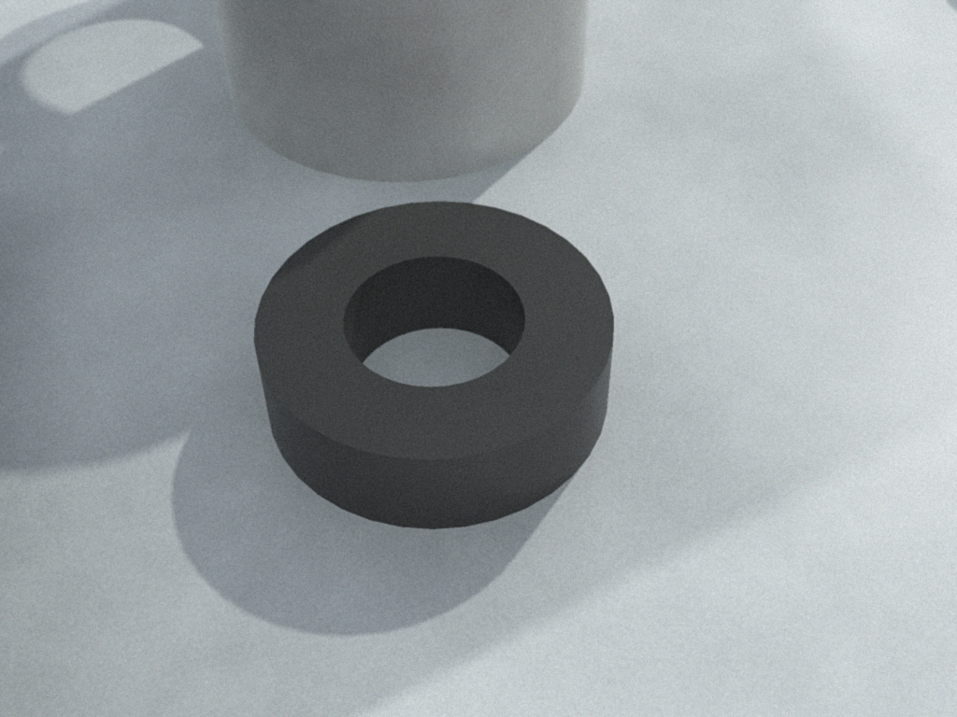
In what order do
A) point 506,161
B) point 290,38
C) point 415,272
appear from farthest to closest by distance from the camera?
1. point 506,161
2. point 290,38
3. point 415,272

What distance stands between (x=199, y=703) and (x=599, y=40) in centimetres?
19.1

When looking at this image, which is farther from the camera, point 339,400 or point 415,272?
point 415,272

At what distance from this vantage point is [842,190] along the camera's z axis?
0.933 feet

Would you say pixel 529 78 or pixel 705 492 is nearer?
pixel 705 492

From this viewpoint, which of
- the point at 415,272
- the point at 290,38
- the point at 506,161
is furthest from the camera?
the point at 506,161

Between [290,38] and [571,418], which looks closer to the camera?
[571,418]

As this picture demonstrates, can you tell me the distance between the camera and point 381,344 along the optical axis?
25.5 cm

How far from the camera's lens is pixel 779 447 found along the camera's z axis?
237 millimetres

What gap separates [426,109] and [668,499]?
0.323 feet

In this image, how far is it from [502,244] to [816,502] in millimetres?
73

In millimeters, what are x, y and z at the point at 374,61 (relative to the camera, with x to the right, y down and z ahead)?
(-21, -59, 265)

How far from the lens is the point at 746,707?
0.203m

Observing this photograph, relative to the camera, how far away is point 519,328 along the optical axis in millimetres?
242

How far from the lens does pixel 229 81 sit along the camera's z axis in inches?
11.91

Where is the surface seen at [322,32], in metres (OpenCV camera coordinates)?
(-0.031, -0.065, 0.263)

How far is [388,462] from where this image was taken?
214mm

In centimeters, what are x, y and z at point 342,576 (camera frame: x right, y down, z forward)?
(-2.2, 3.6, 22.0)

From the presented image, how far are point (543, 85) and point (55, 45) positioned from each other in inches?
4.92

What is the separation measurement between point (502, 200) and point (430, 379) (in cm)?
5.3

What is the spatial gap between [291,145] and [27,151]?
6.0cm

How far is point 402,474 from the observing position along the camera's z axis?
0.706ft

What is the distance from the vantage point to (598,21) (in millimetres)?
329
